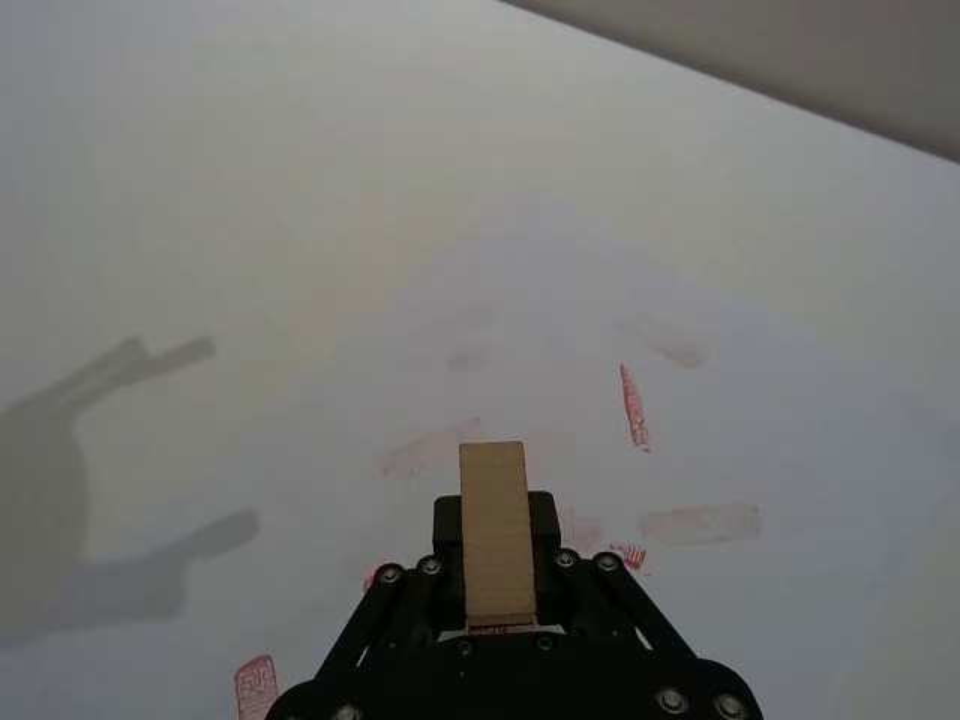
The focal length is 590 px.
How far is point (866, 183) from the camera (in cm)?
29.0
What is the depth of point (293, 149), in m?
0.324
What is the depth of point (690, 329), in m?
0.254
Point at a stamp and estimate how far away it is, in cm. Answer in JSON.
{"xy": [255, 681], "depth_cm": 18.8}
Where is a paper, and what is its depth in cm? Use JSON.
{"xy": [768, 501], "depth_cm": 21.5}
